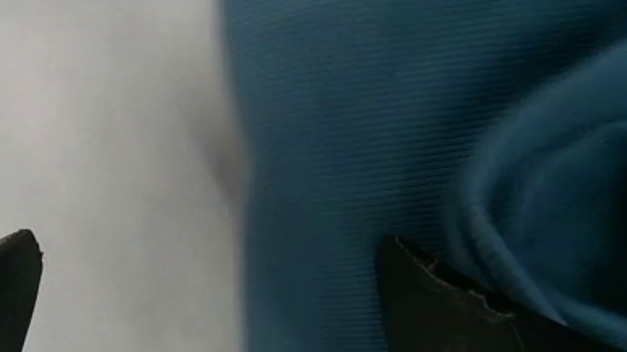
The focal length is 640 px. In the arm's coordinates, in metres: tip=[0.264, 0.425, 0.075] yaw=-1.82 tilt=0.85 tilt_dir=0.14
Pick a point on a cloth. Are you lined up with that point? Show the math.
Cloth: at (500, 83)
Going straight down, the gripper lands at: (246, 232)
Error right in the picture ≈ 0.061 m
Error up in the picture ≈ 0.039 m
Picture right, in the arm's axes = (cos(yaw), sin(yaw)) = (cos(-1.82), sin(-1.82)) = (-0.247, -0.969)
Picture up, in the arm's axes = (-sin(yaw), cos(yaw)) = (0.969, -0.247)
Move = error right × picture right + error up × picture up = 0.061 × (-0.247, -0.969) + 0.039 × (0.969, -0.247) = (0.023, -0.069) m
Goal = tip + move = (0.264, 0.425) + (0.023, -0.069) = (0.287, 0.356) m
Distance to move = √(0.023² + (-0.069)²) = 0.073 m
Lined up (within 0.02 m)? 0.073 ≥ 0.02, so no
